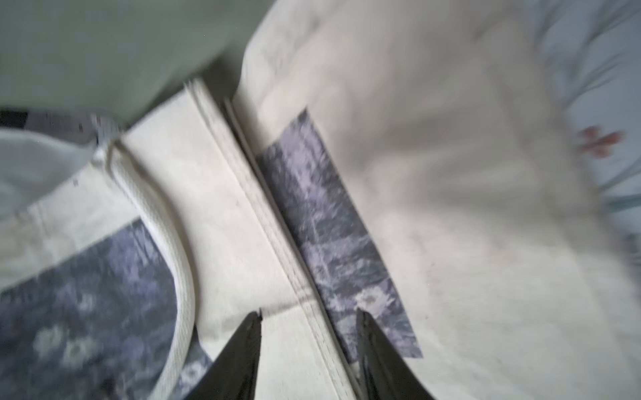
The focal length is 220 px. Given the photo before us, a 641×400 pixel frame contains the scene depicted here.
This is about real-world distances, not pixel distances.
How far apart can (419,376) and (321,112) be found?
0.173 m

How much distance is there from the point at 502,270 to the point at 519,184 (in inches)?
1.64

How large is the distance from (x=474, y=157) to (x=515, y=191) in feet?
0.079

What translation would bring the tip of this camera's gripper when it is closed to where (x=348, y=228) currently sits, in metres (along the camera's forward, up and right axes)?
(0.058, 0.030, 0.025)

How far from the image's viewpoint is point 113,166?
0.168 m

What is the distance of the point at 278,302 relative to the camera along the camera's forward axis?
169 millimetres

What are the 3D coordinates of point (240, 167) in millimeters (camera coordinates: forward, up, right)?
(155, 19, -49)

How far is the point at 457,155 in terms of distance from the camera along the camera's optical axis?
0.119 meters

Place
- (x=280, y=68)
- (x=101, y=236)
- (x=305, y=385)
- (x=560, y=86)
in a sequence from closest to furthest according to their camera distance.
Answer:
(x=560, y=86) → (x=280, y=68) → (x=305, y=385) → (x=101, y=236)

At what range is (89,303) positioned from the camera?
21.5 centimetres

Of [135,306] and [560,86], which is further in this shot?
[135,306]

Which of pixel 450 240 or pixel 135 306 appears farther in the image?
pixel 135 306

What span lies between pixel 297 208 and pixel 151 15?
0.139 m

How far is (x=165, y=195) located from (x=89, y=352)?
0.615ft

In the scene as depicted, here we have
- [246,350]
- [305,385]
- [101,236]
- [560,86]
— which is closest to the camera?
[246,350]

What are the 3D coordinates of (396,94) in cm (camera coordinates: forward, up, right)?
(12.4, 5.2, 4.7)

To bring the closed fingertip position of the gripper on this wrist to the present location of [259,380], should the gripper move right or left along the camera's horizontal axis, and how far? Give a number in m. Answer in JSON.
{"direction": "left", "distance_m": 0.019}

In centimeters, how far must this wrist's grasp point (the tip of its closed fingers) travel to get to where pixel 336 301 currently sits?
8.2

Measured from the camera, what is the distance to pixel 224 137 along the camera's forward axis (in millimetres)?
153

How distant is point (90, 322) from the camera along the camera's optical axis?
0.218m

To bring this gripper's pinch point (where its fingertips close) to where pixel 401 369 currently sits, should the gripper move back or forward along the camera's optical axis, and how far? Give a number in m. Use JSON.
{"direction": "back", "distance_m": 0.031}

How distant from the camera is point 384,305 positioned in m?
0.154

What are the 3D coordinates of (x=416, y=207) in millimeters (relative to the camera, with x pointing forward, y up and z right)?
(133, -6, 62)

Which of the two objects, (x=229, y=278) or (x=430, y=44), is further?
(x=229, y=278)

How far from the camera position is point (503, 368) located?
0.394 ft

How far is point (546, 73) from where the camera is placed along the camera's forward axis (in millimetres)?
101

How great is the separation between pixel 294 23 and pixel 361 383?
0.173m
